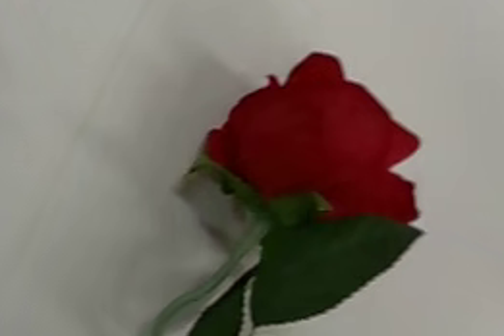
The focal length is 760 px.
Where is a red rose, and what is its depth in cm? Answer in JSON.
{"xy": [333, 136], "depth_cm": 28.9}
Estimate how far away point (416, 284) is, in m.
0.431
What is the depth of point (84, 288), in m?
0.284
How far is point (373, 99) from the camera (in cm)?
29.9
